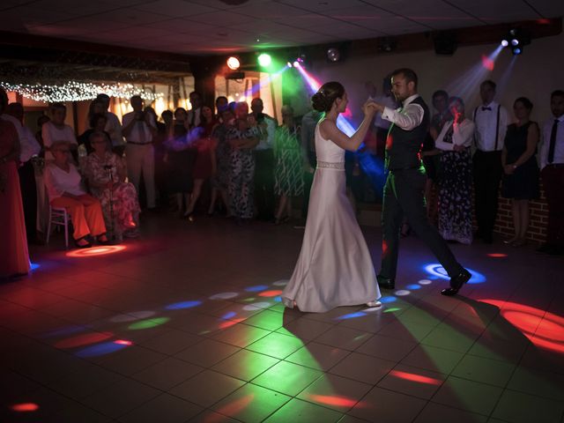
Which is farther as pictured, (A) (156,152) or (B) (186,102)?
(B) (186,102)

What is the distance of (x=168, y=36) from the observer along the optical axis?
24.5 ft

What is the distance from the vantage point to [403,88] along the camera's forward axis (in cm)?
391

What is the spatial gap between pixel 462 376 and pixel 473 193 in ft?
13.9

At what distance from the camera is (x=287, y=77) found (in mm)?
9320

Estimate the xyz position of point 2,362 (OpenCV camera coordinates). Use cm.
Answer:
(-161, 87, 301)

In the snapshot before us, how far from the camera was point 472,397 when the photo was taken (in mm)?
2537

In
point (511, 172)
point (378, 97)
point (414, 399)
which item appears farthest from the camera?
point (378, 97)

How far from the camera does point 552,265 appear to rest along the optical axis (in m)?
4.99

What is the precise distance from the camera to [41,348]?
10.5ft

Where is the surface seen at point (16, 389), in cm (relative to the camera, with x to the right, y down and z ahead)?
(-137, 92, 271)

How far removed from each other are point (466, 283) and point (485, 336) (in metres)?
1.18

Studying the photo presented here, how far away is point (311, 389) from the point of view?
264 centimetres

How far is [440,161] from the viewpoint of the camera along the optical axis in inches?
237

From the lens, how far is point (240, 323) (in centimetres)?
357

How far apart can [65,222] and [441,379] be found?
179 inches

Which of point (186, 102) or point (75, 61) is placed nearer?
point (75, 61)

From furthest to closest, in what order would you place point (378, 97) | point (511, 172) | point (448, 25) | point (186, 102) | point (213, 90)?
point (186, 102) → point (213, 90) → point (378, 97) → point (448, 25) → point (511, 172)

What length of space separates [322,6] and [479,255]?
10.1 ft

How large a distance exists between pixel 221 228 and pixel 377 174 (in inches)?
93.9

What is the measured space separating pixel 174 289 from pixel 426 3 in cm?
387

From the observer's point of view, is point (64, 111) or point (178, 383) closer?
point (178, 383)

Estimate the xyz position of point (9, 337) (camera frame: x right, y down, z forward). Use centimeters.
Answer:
(-176, 81, 339)
